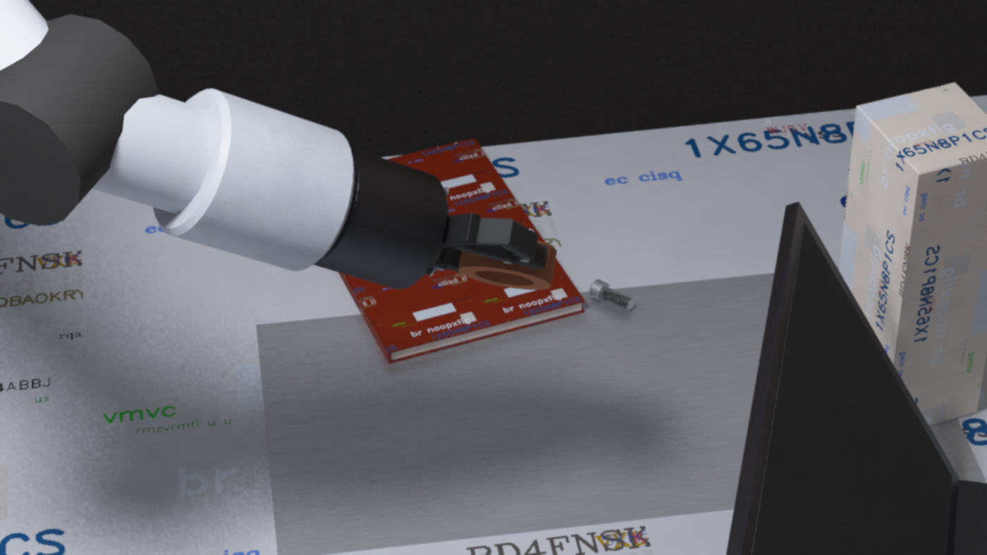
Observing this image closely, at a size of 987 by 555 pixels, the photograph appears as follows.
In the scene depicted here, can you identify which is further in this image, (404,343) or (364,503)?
(404,343)

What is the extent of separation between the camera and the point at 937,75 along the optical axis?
189.5 centimetres

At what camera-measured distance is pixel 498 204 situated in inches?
59.20

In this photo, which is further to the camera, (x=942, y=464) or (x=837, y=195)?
(x=837, y=195)

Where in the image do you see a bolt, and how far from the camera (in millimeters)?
(610, 294), 1429 millimeters

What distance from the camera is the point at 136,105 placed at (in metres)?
1.037

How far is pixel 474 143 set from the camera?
5.117ft

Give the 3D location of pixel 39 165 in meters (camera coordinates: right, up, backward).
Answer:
(-0.205, 0.051, -1.005)

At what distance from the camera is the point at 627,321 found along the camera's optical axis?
1.421m

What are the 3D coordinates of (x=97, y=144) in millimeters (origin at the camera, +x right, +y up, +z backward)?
(-180, 61, -1011)

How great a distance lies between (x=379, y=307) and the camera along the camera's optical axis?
55.90 inches

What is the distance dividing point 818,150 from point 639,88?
315 mm

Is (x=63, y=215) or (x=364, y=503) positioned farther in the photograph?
(x=364, y=503)

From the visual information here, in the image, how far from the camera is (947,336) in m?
1.298

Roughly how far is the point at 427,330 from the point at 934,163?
35.2cm

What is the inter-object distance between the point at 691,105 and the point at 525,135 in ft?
0.469

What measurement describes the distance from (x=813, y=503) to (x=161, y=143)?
0.358m

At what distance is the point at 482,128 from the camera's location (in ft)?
6.082
